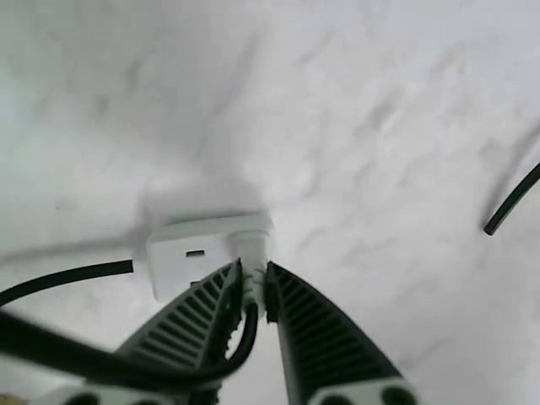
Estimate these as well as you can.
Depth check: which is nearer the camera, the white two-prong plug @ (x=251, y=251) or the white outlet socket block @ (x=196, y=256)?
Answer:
The white two-prong plug
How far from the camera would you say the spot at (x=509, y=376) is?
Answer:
19.8 cm
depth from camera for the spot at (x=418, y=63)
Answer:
14.0 cm
